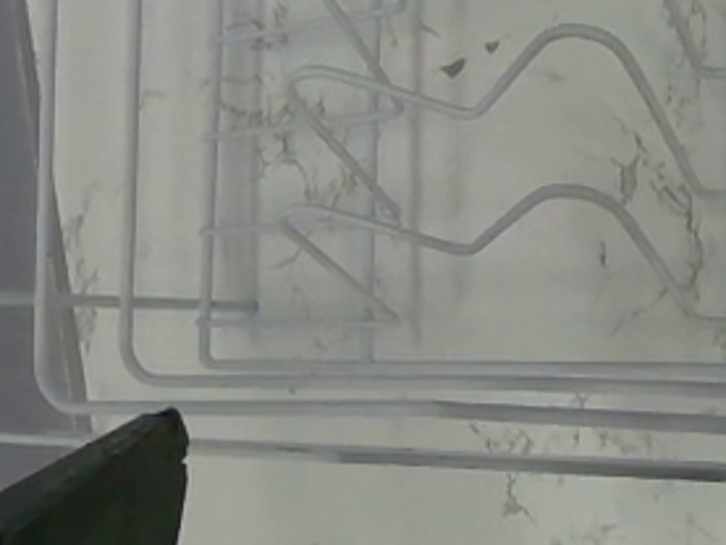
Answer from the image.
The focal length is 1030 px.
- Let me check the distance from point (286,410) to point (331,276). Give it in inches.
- about 2 in
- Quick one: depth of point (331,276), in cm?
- about 33 cm
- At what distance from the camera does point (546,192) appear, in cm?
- about 29 cm
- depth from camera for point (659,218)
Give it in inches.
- about 11 in
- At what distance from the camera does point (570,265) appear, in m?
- about 0.29 m
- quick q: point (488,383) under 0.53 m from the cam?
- yes
